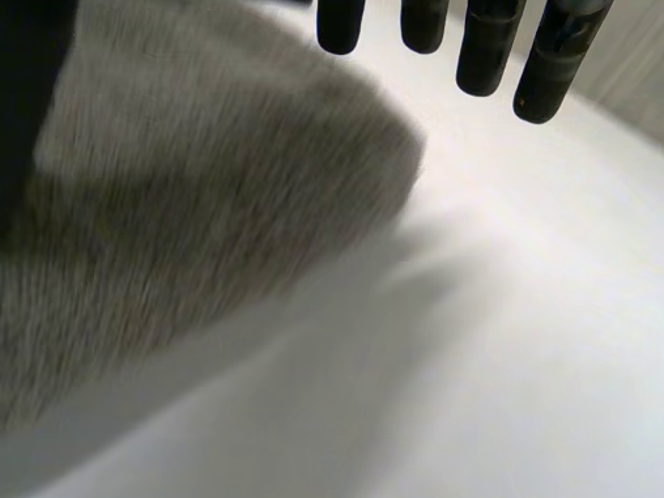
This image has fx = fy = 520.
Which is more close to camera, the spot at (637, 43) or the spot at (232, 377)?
spot at (232, 377)
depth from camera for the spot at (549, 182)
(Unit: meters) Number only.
0.351
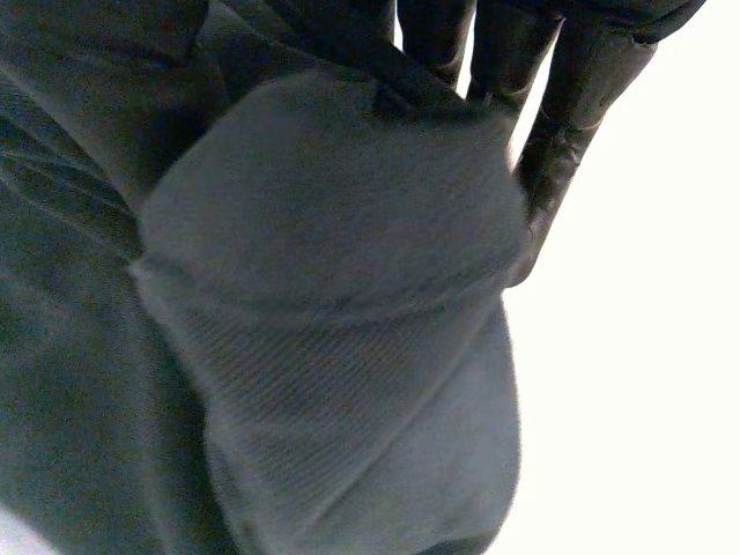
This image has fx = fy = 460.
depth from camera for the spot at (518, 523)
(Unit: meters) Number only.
0.462
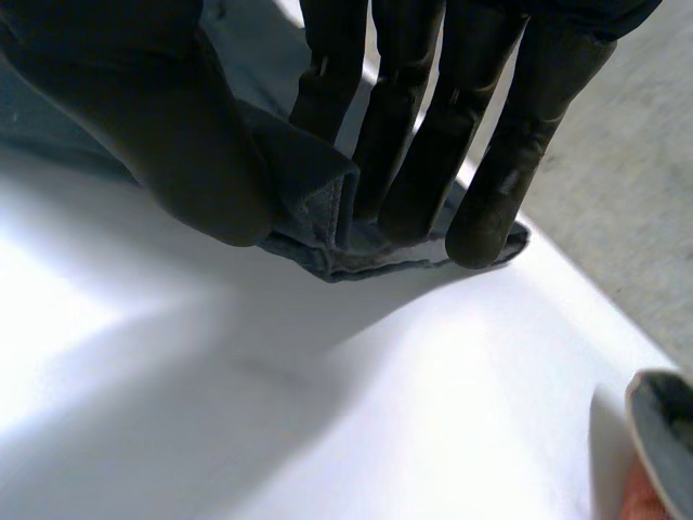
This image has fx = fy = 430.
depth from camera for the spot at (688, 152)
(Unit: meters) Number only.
0.486
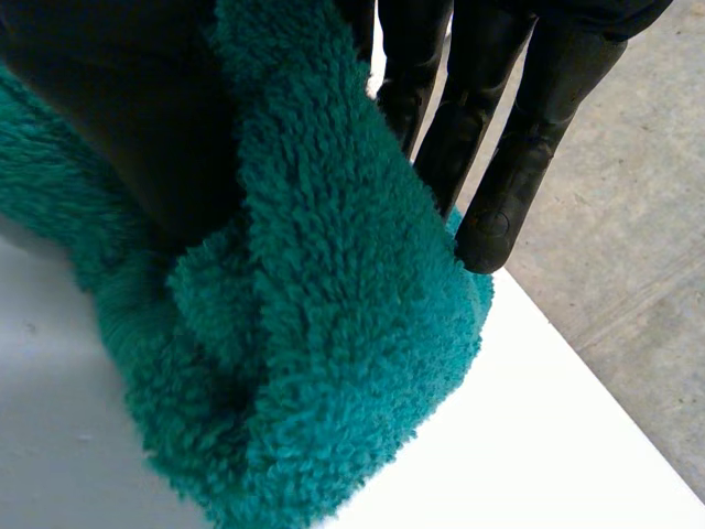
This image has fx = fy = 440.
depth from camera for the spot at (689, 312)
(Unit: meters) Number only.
0.506
